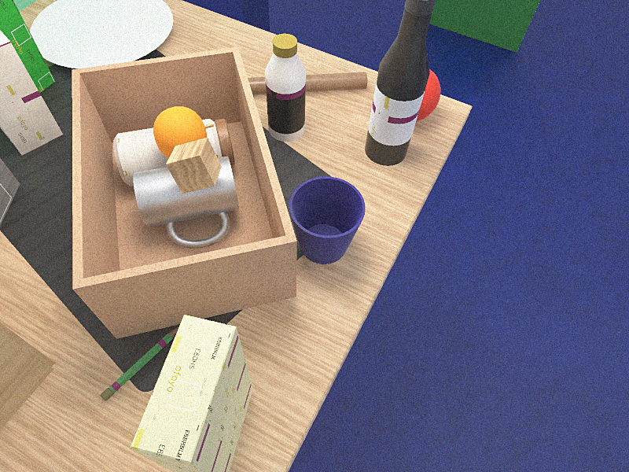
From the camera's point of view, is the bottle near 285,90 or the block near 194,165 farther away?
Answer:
bottle
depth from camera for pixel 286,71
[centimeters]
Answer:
58.2
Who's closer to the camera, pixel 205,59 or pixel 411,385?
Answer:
pixel 205,59
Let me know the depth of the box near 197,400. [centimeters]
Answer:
31.3
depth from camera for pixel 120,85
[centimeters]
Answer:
58.7
